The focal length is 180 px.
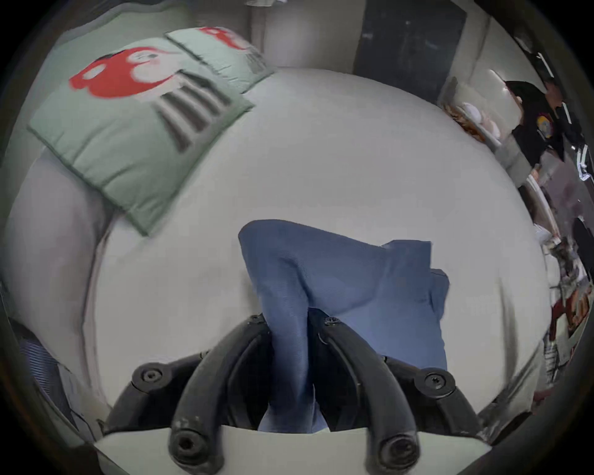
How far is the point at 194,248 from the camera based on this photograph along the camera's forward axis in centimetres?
19.5

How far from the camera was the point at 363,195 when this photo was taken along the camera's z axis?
247 mm

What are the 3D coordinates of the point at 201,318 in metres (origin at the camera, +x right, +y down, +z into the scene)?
(-0.103, 0.088, 0.158)

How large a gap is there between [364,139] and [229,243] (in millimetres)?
336

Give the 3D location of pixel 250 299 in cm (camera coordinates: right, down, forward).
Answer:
(-4.9, 6.5, 17.3)

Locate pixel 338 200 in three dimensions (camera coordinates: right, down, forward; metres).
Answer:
(0.058, -0.051, 0.240)

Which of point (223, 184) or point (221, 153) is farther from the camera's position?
point (221, 153)

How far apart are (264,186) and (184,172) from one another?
132mm

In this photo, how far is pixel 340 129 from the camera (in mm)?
338

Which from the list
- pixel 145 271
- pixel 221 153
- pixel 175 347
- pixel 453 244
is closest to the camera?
pixel 175 347

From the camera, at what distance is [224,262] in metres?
0.190

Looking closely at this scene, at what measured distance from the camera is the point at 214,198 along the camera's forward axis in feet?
0.755

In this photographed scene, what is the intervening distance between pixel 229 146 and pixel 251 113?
6.01 inches

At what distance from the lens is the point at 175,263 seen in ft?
0.601

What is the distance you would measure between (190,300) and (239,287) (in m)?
0.061

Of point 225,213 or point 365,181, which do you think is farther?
point 365,181

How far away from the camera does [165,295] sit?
0.164 m

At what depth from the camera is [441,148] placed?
37.2cm

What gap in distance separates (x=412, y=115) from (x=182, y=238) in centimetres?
80.6

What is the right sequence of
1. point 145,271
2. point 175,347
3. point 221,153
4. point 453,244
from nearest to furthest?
point 175,347 → point 145,271 → point 453,244 → point 221,153

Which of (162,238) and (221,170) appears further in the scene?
(221,170)

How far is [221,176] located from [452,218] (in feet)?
1.351

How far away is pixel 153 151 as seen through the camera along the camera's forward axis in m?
0.172
